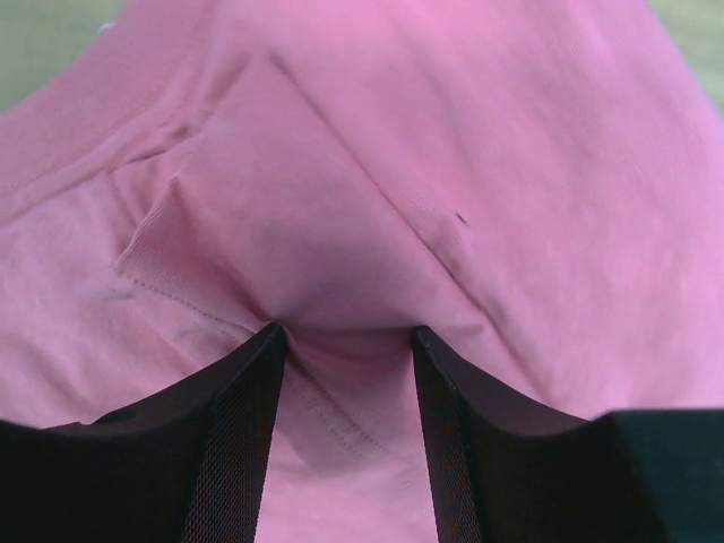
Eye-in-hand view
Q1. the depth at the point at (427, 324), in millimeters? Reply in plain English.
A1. From where the picture was taken, the point at (427, 324) is about 142 mm away.

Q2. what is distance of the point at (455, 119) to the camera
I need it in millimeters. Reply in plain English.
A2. The z-distance from the camera to the point at (455, 119) is 131 mm.

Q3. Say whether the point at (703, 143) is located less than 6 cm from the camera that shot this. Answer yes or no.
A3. no

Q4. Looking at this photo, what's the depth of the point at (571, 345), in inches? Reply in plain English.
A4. Looking through the camera, the point at (571, 345) is about 5.9 in away.

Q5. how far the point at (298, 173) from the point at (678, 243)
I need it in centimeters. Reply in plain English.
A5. The distance of the point at (298, 173) from the point at (678, 243) is about 12.4 cm.

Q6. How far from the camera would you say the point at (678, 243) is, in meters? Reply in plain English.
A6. The depth of the point at (678, 243) is 0.143 m.

